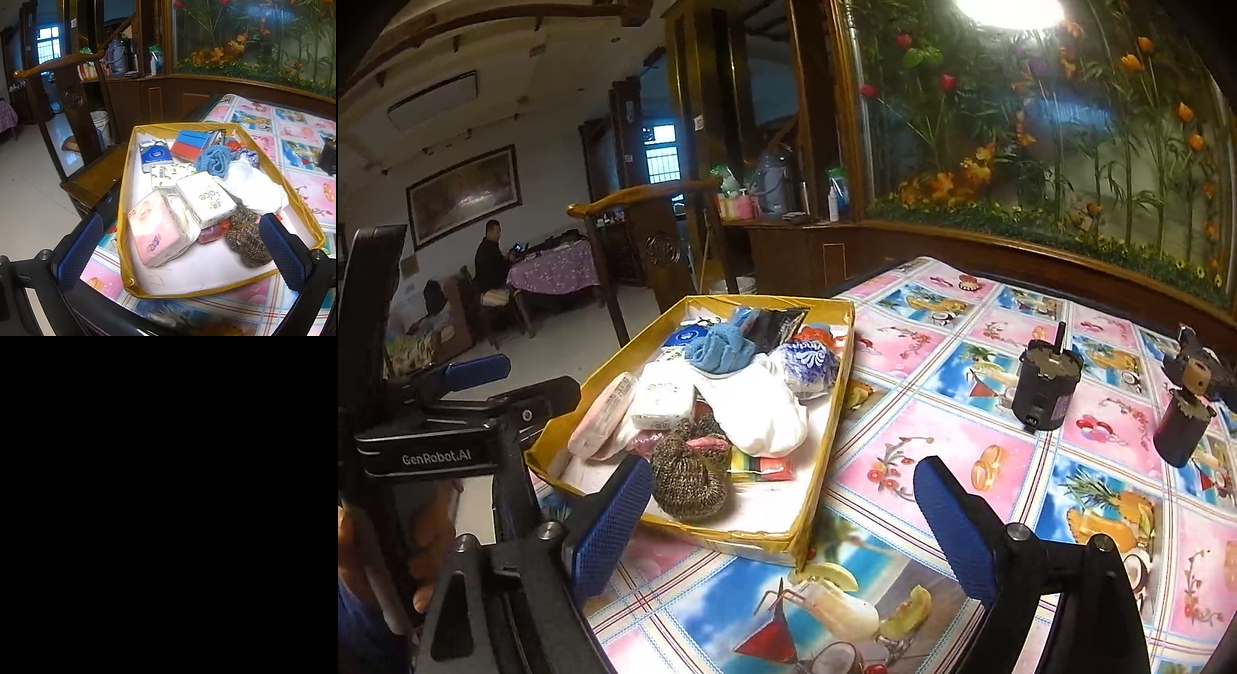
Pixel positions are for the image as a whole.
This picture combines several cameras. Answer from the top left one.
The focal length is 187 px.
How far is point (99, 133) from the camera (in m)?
1.615
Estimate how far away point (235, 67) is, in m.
1.305
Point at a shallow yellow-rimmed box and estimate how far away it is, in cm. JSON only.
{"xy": [122, 197], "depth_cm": 21.8}
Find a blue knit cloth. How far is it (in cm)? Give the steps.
Location: (213, 159)
Opposite edges: (200, 153), (227, 168)
Span in pixels = √((227 − 200)² + (168 − 153)²) = 31 px
True span ≈ 4.1 cm
Distance from the camera = focal length × true span / span in pixels = 187 × 4.1 / 31 = 24.7 cm
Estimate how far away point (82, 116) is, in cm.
72.4
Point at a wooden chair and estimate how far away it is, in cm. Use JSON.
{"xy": [85, 124], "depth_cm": 74.1}
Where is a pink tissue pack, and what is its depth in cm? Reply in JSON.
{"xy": [154, 232], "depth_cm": 18.0}
